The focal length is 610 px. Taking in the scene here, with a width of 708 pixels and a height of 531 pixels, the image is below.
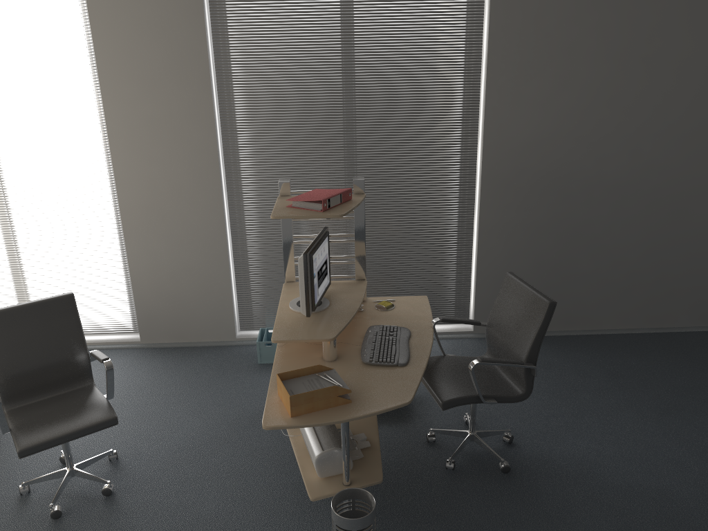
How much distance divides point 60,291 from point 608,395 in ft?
14.2

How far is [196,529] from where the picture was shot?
10.5 ft

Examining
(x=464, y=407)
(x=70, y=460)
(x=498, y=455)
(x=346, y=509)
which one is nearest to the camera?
(x=346, y=509)

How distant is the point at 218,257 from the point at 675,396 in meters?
3.52

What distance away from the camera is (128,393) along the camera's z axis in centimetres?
448

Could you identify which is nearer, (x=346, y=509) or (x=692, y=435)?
(x=346, y=509)

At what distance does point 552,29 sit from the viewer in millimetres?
4366

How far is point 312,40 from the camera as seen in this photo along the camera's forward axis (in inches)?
174

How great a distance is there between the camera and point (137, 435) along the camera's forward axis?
400 centimetres

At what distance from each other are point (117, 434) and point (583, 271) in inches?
147

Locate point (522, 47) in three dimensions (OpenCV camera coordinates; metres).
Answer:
(1.21, -1.57, 4.40)

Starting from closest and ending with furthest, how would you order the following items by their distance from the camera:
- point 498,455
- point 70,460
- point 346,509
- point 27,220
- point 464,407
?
1. point 346,509
2. point 70,460
3. point 498,455
4. point 464,407
5. point 27,220

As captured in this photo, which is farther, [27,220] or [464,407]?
[27,220]

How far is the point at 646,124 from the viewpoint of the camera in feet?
15.1

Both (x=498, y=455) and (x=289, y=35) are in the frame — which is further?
(x=289, y=35)

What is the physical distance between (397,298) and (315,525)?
1.57 m

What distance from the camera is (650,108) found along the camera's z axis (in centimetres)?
458

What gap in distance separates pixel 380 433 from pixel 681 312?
294cm

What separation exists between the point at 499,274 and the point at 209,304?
2.39 metres

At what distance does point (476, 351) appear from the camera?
495cm

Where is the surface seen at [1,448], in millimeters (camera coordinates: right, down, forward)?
(-2244, 1162, 3898)

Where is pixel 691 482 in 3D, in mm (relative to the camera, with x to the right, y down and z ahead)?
(1908, 1228, 3464)

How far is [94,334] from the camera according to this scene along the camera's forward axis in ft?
17.0
